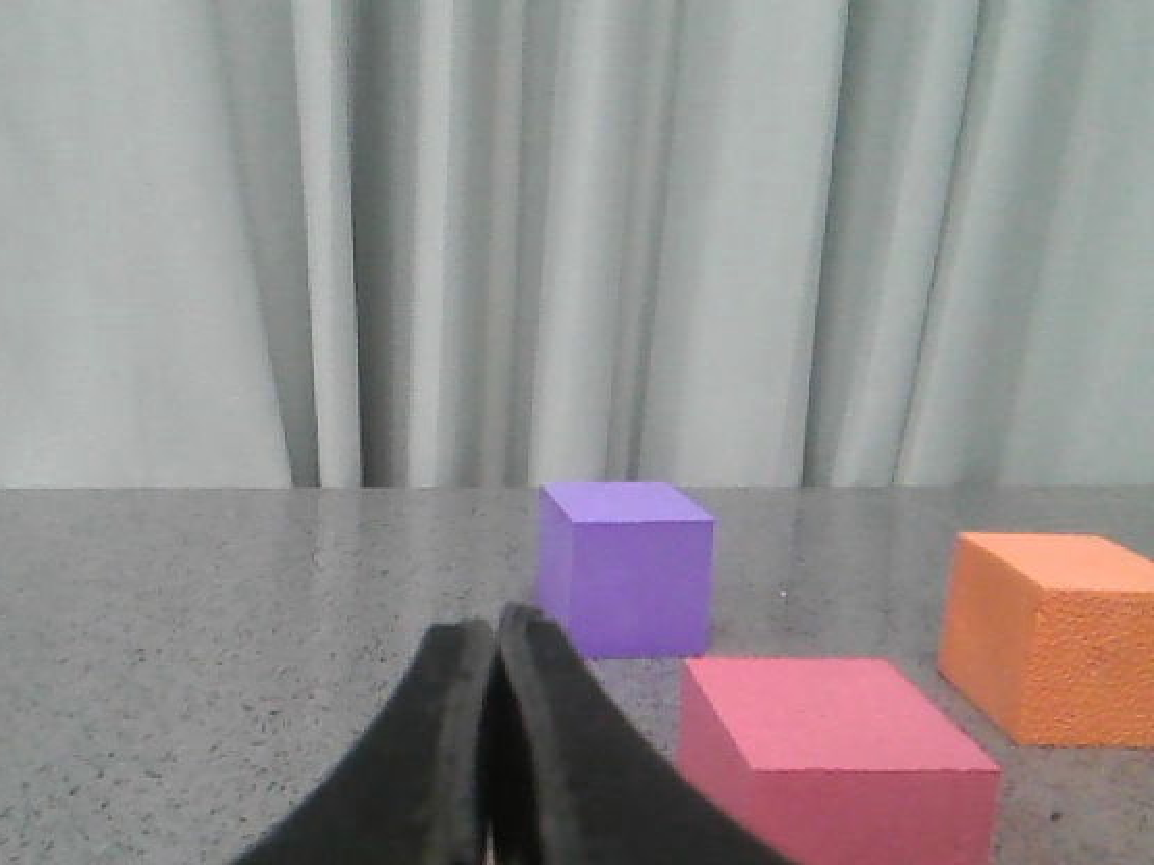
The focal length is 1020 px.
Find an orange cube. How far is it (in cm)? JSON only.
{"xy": [1051, 612], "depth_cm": 35.7}
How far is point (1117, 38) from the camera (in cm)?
69.4
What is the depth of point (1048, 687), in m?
0.365
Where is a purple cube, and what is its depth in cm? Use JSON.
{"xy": [624, 545], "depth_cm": 41.6}
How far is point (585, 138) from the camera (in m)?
0.638
